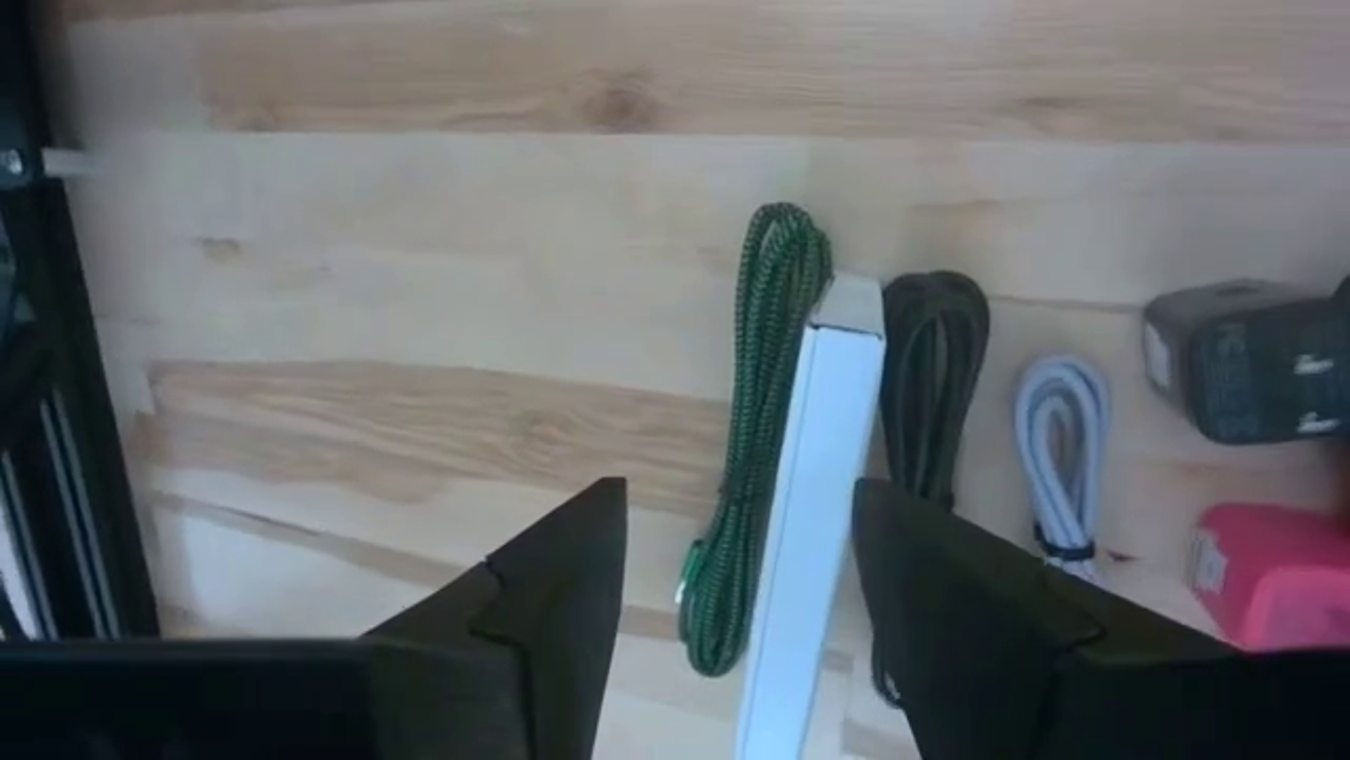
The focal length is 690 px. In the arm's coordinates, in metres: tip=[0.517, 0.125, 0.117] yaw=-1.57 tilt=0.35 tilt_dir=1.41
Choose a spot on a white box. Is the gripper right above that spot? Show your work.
White box: pixel (813, 530)
Going straight down, the gripper lands at: (794, 417)
Error right in the picture ≈ 0.006 m
Error up in the picture ≈ -0.026 m
Picture right, in the arm's axes = (cos(yaw), sin(yaw)) = (cos(-1.57), sin(-1.57)) = (0.001, -1.000)
Picture up, in the arm's axes = (-sin(yaw), cos(yaw)) = (1.000, 0.001)
Move = error right · picture right + error up · picture up = 0.006 · (0.001, -1.000) + (-0.026) · (1.000, 0.001) = (-0.026, -0.006) m
Goal = tip + move = (0.517, 0.125) + (-0.026, -0.006) = (0.491, 0.119) m
Length of the move = √((-0.026)² + (-0.006)²) = 0.027 m
Lined up (within 0.02 m)? 0.027 ≥ 0.02, so no
